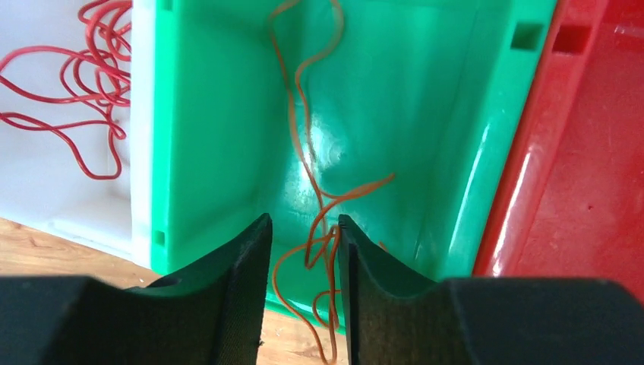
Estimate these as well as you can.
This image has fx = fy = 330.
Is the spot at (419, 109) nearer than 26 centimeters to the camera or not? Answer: Yes
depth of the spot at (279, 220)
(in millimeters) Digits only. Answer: 204
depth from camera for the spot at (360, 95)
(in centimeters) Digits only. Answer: 17.3
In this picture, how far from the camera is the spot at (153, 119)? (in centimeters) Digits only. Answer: 12.1
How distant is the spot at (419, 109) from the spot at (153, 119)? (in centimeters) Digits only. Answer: 12.2
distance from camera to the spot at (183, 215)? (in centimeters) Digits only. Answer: 13.6
